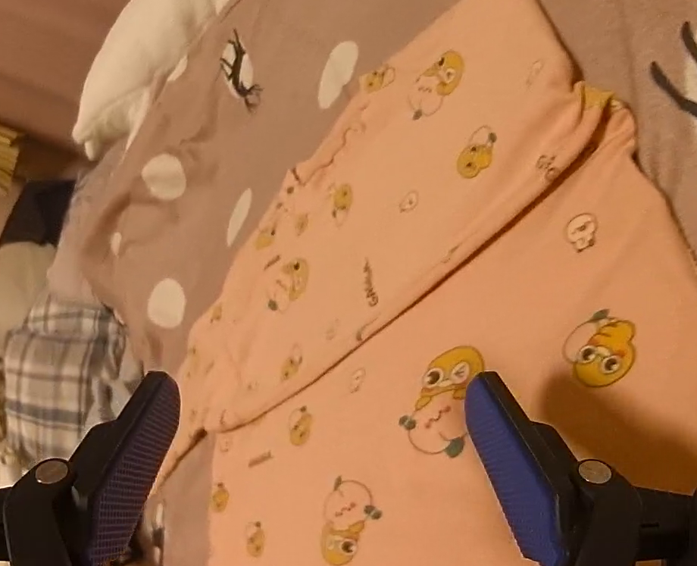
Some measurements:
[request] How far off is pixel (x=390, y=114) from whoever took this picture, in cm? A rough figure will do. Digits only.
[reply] 29
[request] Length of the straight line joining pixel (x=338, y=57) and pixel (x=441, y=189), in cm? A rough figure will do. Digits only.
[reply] 24
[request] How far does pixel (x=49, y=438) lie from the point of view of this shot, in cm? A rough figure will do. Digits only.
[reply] 80
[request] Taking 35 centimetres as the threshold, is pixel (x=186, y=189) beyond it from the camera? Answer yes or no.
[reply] yes
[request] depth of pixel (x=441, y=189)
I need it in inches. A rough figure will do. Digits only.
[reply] 9
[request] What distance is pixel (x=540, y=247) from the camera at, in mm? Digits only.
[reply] 158
